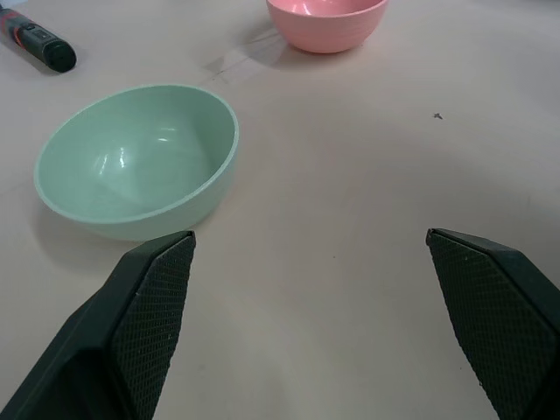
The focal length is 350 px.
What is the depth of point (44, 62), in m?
0.399
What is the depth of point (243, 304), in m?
0.210
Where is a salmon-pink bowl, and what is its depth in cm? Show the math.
Position in the image: (324, 26)
Edge pixels: (276, 26), (376, 26)
Apparent size = 376 - 276 = 100 px
True size ~ 10.4 cm
Distance = focal length * true size / apparent size = 350 * 10.4 / 100 = 36.4 cm
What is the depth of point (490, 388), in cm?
7.2
